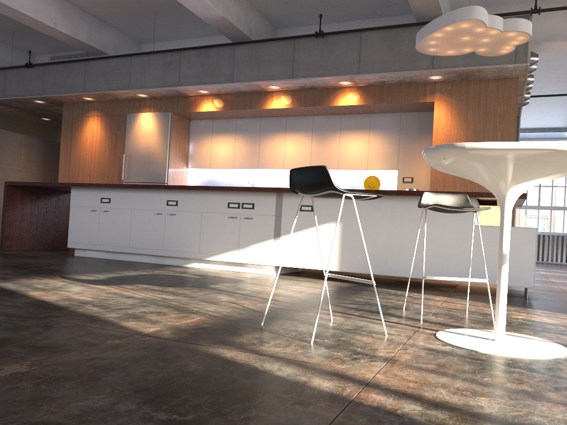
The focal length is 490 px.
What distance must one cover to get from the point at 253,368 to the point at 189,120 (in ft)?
25.9

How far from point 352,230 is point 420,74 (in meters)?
2.82

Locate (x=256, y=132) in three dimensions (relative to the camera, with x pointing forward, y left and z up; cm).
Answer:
(855, 84, 158)

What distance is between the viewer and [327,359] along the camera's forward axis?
6.43 feet

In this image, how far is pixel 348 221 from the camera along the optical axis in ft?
16.8

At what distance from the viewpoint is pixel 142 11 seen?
807 cm

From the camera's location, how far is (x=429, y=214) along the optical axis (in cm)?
481

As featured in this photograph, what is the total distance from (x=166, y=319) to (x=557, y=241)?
14242 millimetres

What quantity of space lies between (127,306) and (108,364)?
1236 mm

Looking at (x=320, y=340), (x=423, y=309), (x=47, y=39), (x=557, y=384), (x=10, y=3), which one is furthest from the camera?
(x=47, y=39)

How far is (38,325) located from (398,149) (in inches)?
244

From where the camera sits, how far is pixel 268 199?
5.45m

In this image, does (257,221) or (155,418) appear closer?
(155,418)

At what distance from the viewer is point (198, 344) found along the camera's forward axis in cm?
208

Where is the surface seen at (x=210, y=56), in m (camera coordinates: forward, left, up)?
(7.72, 1.48, 2.63)

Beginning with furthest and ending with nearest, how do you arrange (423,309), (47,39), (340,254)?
1. (47,39)
2. (340,254)
3. (423,309)

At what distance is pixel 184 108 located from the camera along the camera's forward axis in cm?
847

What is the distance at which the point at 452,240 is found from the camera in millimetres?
4718

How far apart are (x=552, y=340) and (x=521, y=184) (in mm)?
893

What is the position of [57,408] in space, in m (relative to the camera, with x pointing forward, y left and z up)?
(1.30, 0.65, -0.49)

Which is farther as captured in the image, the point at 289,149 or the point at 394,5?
the point at 289,149

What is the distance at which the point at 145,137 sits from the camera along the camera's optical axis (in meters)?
8.66

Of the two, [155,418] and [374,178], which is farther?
[374,178]
